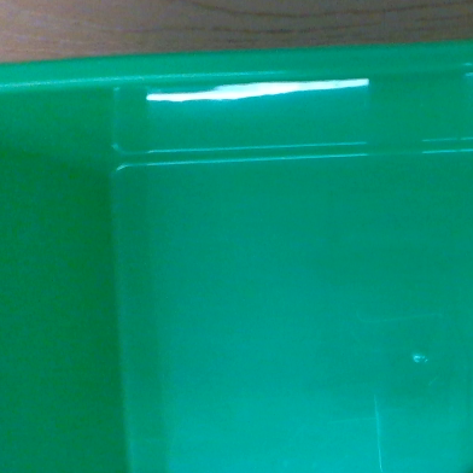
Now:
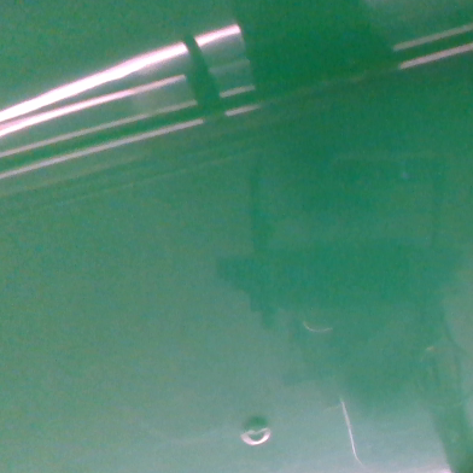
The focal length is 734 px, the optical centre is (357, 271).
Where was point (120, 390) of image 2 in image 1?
[344, 309]
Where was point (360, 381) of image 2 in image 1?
out of view
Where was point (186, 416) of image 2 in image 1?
[380, 336]
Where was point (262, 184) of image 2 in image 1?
[466, 200]
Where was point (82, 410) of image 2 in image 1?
[318, 317]
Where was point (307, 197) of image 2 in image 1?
out of view
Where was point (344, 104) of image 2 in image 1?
out of view
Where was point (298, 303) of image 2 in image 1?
[470, 281]
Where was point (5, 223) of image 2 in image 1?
[304, 189]
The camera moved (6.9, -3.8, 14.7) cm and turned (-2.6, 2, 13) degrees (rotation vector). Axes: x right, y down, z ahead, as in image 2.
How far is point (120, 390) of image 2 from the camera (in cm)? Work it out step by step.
Match in image 1: (344, 309)
Lens distortion: small
With the camera's turn undone = (344, 309) rotated by (2.6, -2, -13) degrees = (324, 281)
Parallax in x = 324 - 120 = 204 px
Pixels from centre = 324 - 357 = -33 px
Depth = (focal length * move right - pixels from centre * move ahead) / parallax = (734 * 6.9 - (-33) * 14.7) / 204 = (5064.6 - (-485.1)) / 204 = 5549.7 / 204 = 27.2 cm
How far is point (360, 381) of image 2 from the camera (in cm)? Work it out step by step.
Match in image 1: out of view, so can't triangulate
Depth by eye: about 27.8 cm
